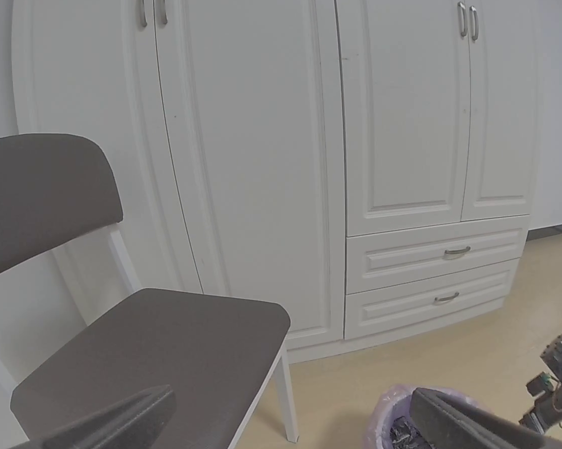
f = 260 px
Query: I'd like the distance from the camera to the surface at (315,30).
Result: 20.7 in
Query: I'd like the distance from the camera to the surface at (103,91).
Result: 19.6 in
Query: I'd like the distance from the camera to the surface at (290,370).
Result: 31.0 in
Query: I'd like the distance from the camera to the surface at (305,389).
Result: 27.8 in
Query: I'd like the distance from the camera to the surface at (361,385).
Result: 27.2 in
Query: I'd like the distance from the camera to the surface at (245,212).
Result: 24.8 in
